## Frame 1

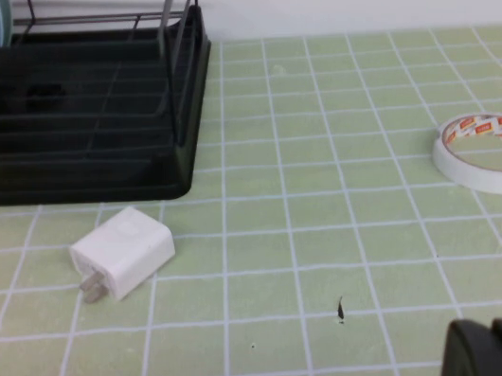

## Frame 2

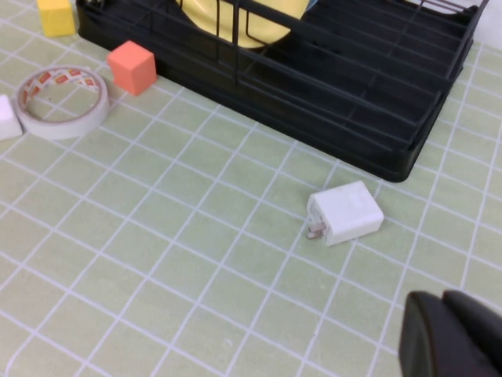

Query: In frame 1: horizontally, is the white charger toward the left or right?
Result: Left
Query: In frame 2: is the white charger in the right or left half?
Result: Right
